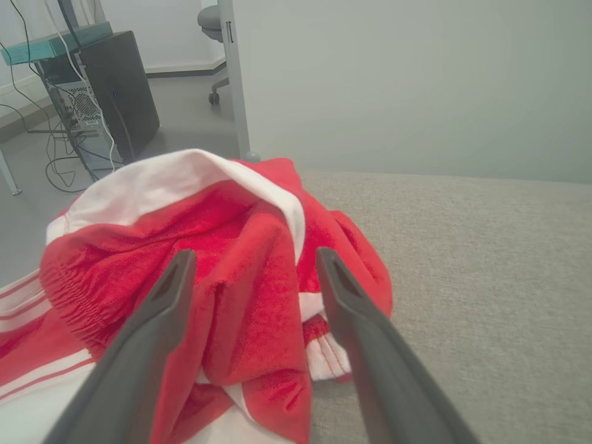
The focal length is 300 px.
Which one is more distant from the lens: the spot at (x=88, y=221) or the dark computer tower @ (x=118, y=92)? the dark computer tower @ (x=118, y=92)
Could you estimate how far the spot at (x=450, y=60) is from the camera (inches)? ~20.7in
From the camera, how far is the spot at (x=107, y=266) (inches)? ~5.1in
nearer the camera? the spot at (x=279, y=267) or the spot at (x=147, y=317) the spot at (x=147, y=317)
